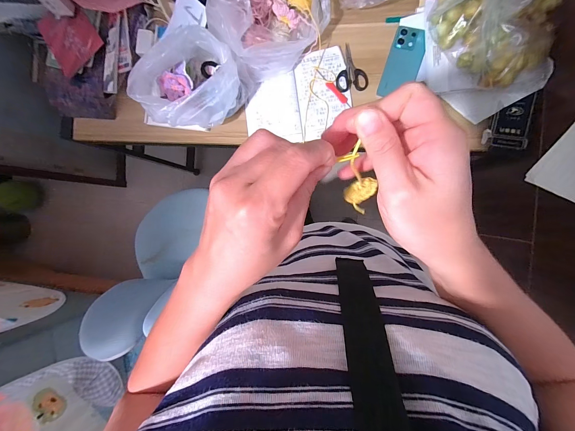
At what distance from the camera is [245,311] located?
21.4 centimetres

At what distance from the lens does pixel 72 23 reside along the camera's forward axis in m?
0.653

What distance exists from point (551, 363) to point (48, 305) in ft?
4.257

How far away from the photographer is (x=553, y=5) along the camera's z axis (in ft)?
1.555

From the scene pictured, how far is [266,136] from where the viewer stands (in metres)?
0.170

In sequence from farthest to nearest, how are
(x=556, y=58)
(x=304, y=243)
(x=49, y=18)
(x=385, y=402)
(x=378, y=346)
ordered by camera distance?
(x=49, y=18) → (x=556, y=58) → (x=304, y=243) → (x=378, y=346) → (x=385, y=402)

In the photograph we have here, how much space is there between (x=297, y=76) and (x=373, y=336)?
606 millimetres

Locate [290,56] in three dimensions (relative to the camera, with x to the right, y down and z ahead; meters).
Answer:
(0.008, -0.368, 0.575)

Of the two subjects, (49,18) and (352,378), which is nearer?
(352,378)

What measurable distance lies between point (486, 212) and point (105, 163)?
5.874ft

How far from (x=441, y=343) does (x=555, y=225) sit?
1.566 ft

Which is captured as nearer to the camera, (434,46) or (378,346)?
(378,346)

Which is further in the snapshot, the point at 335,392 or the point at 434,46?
the point at 434,46

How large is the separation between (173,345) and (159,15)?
2.766 feet

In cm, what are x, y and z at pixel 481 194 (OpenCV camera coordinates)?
(47.5, -5.2, 61.0)

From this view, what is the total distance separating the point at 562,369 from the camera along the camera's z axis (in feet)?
0.698

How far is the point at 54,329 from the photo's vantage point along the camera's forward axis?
0.800 meters

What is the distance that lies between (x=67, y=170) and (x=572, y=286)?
6.360ft

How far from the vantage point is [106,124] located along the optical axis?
70.5 cm

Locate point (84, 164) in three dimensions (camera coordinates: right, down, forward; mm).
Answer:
(-1132, -283, 1390)

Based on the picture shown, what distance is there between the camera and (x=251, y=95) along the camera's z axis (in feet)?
2.079

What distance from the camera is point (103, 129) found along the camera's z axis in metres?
0.720

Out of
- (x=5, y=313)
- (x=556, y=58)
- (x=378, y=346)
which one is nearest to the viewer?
(x=378, y=346)
